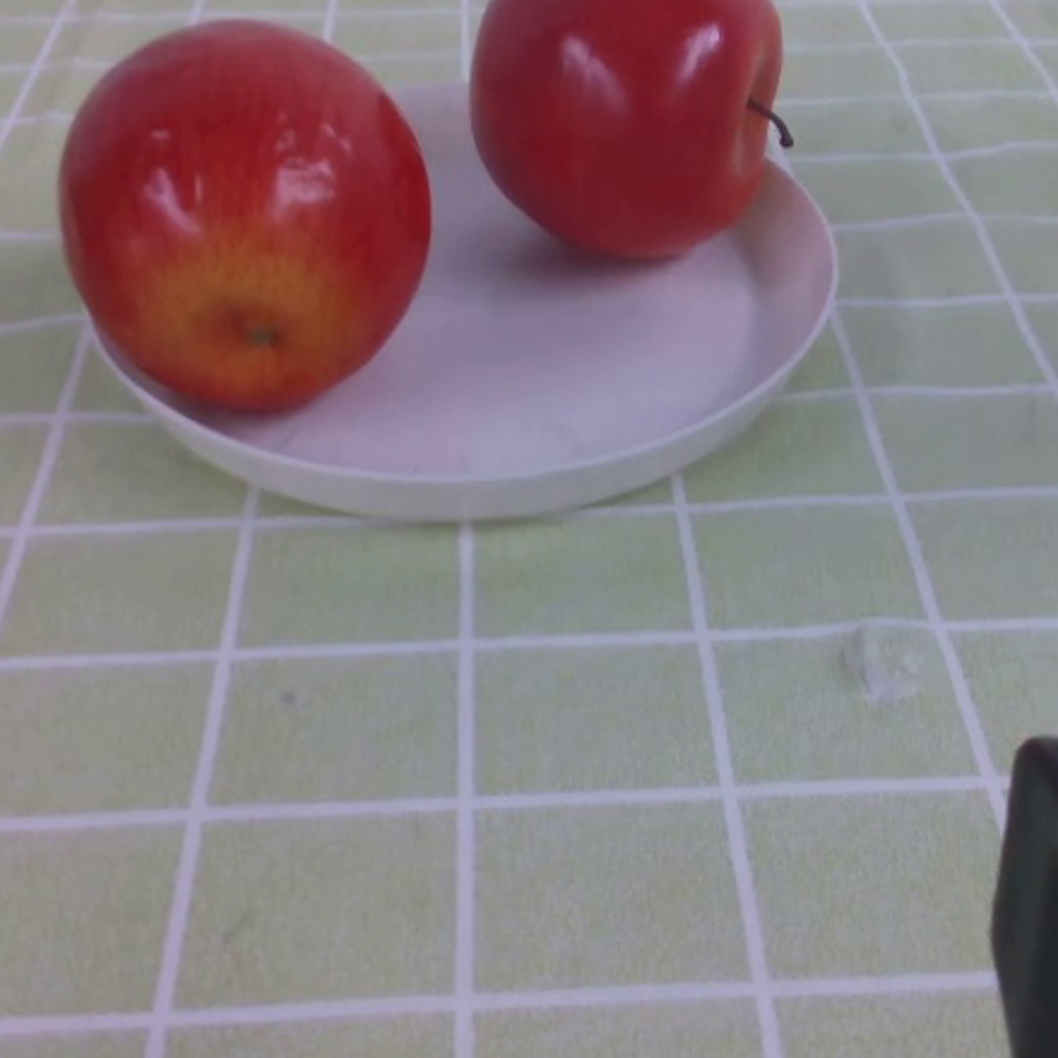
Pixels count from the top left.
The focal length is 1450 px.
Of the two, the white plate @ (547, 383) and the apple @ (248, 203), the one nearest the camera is the apple.
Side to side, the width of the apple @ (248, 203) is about 8.1 centimetres.
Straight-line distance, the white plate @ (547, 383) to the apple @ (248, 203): 9.2 centimetres.
